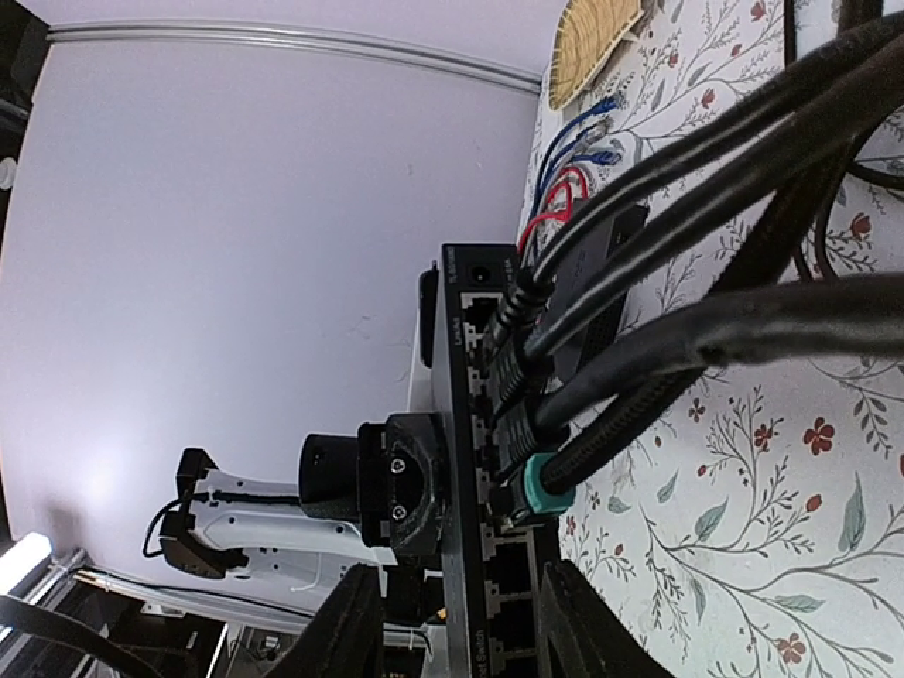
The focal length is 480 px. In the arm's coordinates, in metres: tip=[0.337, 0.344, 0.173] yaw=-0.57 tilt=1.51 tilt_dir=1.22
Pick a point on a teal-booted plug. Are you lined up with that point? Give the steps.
Teal-booted plug: at (544, 504)
Where the gripper would land if lowered vertically: (882, 552)
Gap right in the image ≈ 0.025 m, ignoring height (the point only appears left of the landing spot because of the viewpoint)
Gap up in the image ≈ 0.005 m
Image right, in the arm's axes = (cos(yaw), sin(yaw)) = (cos(-0.57), sin(-0.57)) = (0.842, -0.540)
Image up, in the arm's axes = (-sin(yaw), cos(yaw)) = (0.540, 0.842)
Move = gap right * image right + gap up * image up = 0.025 * (0.842, -0.540) + 0.005 * (0.540, 0.842) = (0.024, -0.009) m
Goal = tip + move = (0.337, 0.344) + (0.024, -0.009) = (0.361, 0.335) m
Length of the move = sqrt(0.024^2 + (-0.009)^2) = 0.026 m
Lined up (within 0.02 m)? 0.026 >= 0.02, so no
